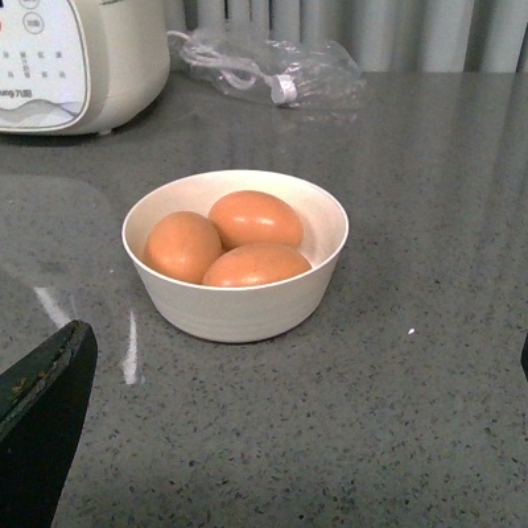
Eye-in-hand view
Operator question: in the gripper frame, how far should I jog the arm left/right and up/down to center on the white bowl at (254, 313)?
10 millimetres to the left, 88 millimetres down.
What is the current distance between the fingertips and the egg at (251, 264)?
148 millimetres.
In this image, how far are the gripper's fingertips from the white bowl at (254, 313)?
141 millimetres.
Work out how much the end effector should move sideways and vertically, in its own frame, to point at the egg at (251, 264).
11 millimetres to the left, 73 millimetres down.
